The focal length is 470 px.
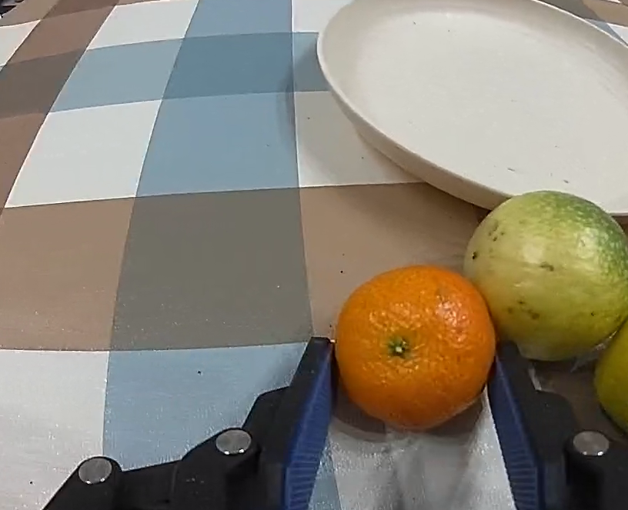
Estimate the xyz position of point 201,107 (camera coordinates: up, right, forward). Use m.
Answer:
(0.076, -0.061, 0.236)

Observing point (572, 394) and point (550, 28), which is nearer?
point (572, 394)

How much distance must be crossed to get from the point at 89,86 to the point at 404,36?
0.197 m

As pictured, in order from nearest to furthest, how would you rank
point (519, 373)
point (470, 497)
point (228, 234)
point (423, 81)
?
point (519, 373)
point (470, 497)
point (228, 234)
point (423, 81)

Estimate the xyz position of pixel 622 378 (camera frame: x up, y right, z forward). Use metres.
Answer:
(-0.039, 0.089, 0.115)

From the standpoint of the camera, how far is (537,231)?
12.4 centimetres

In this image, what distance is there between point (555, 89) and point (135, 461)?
0.288 m

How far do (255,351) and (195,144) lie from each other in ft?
0.363

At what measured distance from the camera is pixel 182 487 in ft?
0.232

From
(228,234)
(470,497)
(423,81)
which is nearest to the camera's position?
(470,497)

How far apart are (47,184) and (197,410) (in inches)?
5.35

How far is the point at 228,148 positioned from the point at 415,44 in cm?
13.9

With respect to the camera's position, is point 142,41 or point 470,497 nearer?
point 470,497

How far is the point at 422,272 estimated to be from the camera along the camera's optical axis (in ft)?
0.415

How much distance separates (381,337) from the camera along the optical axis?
11.7 cm

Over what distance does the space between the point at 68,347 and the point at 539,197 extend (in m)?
0.169

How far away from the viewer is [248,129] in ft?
0.736

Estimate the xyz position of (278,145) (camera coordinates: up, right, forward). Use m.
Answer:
(0.051, -0.017, 0.218)

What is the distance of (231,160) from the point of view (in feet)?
0.693

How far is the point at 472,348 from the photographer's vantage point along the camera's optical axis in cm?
11.4

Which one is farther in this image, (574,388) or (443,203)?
(443,203)

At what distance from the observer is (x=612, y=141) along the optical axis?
22.2cm

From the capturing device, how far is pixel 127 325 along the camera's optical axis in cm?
16.0
